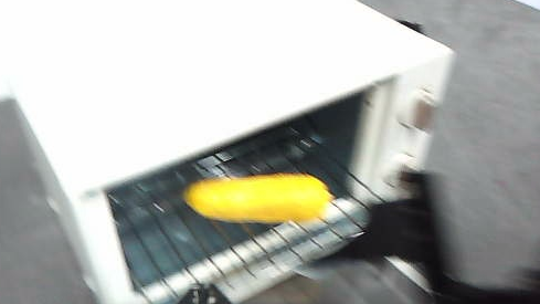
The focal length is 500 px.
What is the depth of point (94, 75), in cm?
44.1
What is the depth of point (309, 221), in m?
0.477
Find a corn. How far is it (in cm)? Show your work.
Pixel: (279, 198)
Opposite edges: (258, 176), (258, 221)
Apparent span = 221 - 176 = 45 px
Actual span ~ 4.2 cm
Depth = focal length * actual span / apparent span = 500 * 4.2 / 45 = 46.7 cm
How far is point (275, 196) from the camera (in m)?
0.457
